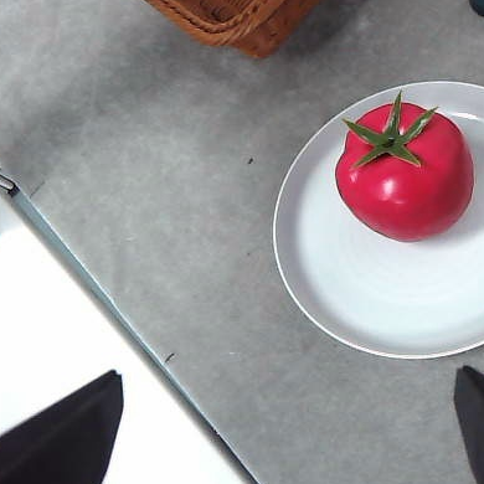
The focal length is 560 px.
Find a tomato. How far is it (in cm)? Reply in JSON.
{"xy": [405, 179], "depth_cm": 30.3}
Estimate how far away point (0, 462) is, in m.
0.083
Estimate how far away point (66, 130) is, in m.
0.520
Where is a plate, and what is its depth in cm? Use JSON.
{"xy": [441, 295], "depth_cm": 33.7}
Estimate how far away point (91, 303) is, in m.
0.438
